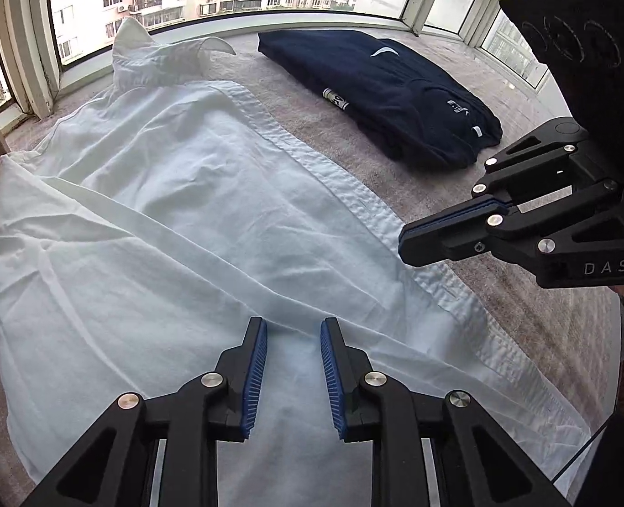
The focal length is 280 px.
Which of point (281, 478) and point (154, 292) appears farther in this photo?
point (154, 292)

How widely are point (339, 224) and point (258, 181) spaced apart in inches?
1.99

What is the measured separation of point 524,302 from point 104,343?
0.908 ft

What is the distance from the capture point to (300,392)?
107 millimetres

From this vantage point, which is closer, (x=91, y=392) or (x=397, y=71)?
(x=91, y=392)

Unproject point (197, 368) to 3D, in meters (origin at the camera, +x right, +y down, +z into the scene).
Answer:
(-0.045, 0.047, 0.099)

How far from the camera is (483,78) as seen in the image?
21.43 inches

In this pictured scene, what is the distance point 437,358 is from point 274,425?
83 mm

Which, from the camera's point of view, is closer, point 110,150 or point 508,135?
point 110,150

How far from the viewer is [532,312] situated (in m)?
0.178

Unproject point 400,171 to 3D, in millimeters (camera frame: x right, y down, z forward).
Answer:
(70, -65, 209)

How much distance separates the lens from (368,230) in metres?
0.149

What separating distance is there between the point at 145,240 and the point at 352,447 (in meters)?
0.134

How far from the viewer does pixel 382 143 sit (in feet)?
0.695

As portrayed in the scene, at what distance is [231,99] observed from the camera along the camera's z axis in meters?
0.182

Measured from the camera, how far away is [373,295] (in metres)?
0.133

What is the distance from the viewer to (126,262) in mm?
111

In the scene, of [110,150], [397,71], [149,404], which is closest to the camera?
[149,404]

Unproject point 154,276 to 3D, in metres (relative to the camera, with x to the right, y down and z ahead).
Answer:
(-0.071, 0.011, 0.113)

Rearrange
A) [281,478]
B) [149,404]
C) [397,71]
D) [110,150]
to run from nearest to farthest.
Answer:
[149,404]
[281,478]
[110,150]
[397,71]

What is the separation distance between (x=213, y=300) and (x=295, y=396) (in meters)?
0.054

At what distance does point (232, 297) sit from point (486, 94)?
0.636m

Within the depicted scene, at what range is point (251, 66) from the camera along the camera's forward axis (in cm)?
25.2
